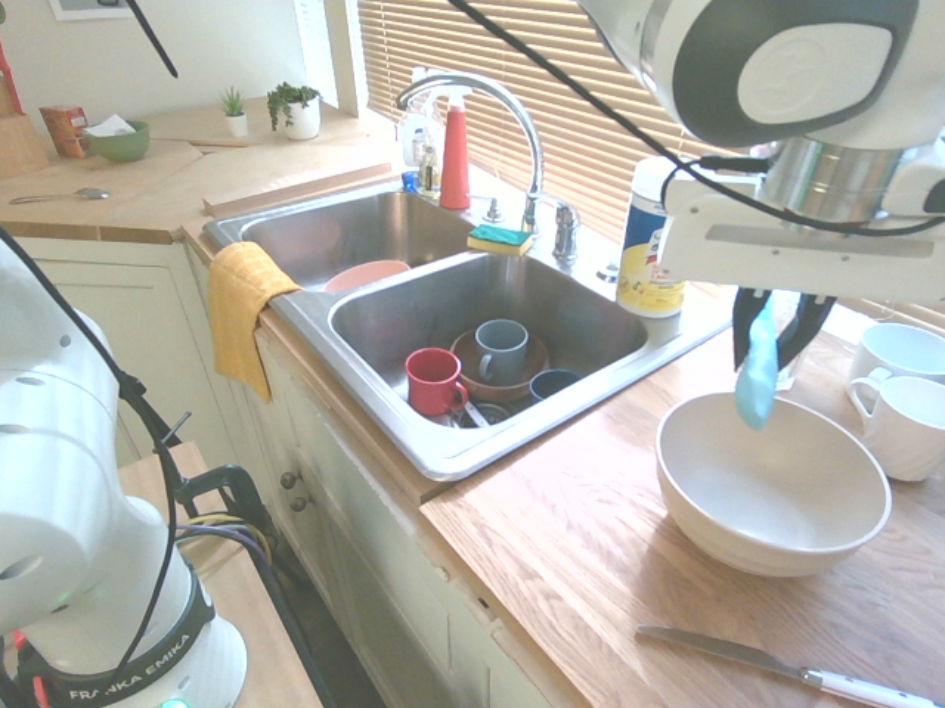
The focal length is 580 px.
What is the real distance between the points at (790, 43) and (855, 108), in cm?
5.4
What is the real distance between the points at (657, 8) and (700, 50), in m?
0.050
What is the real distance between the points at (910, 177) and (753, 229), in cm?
9.1
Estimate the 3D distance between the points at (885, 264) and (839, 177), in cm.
9.3
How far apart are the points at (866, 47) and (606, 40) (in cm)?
16.6
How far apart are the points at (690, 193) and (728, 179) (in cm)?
2.6
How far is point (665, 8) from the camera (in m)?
0.297
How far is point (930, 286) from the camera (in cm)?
39.0
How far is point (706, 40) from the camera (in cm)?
27.1
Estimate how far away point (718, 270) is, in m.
0.427
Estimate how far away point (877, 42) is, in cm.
26.5
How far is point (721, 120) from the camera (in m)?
0.291
